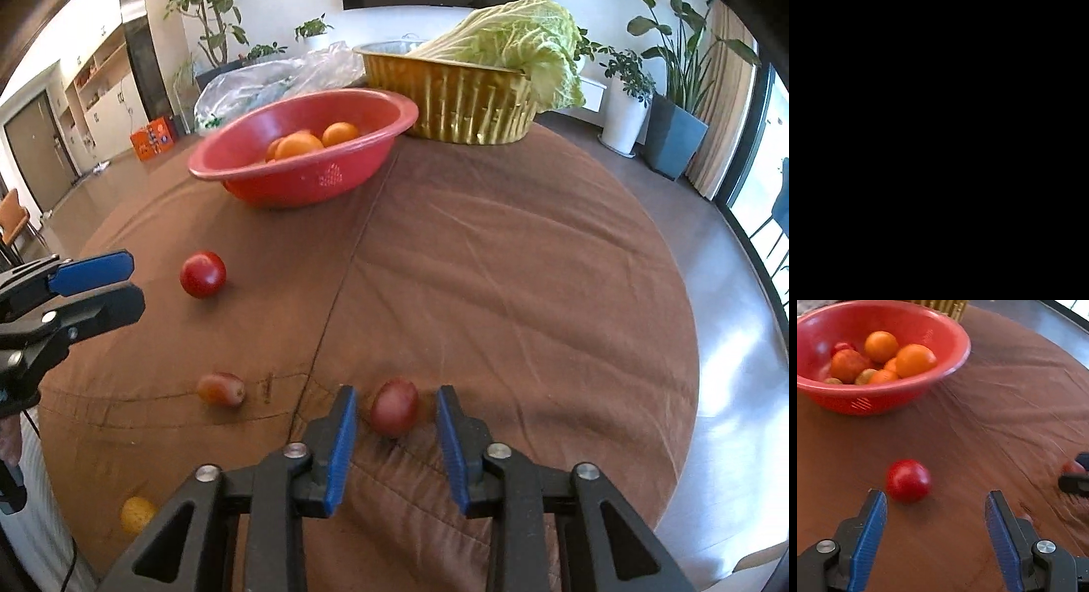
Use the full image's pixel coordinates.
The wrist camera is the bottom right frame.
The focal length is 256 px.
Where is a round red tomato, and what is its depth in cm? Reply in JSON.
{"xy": [908, 481], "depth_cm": 16.2}
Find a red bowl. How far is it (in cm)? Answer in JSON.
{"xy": [810, 382], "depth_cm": 16.6}
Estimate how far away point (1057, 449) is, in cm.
23.0
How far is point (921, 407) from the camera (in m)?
0.245
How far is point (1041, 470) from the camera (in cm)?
20.9
